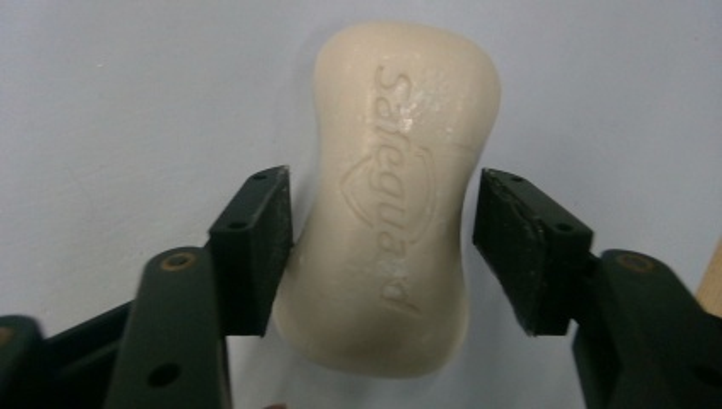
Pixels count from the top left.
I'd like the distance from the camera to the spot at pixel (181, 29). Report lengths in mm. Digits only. 117
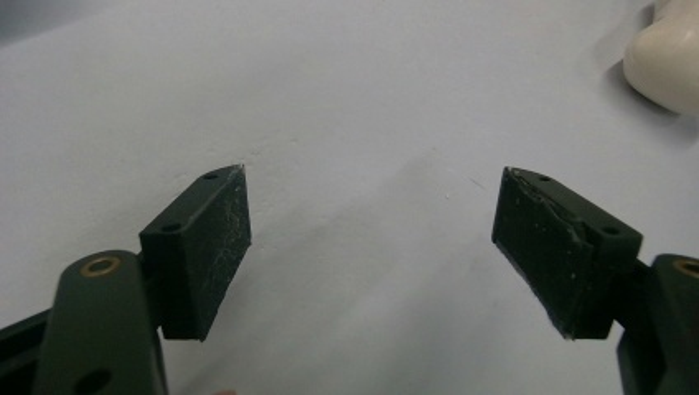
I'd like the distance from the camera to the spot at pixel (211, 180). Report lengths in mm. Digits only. 93
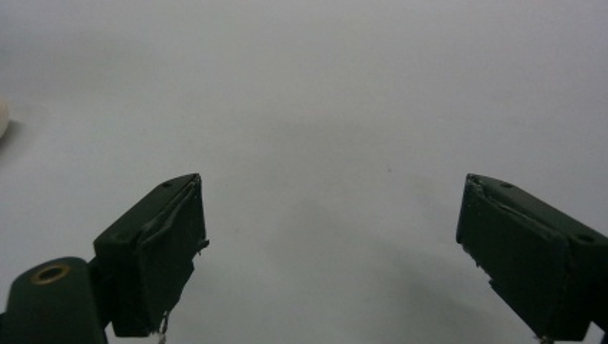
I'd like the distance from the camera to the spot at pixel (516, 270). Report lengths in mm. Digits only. 74
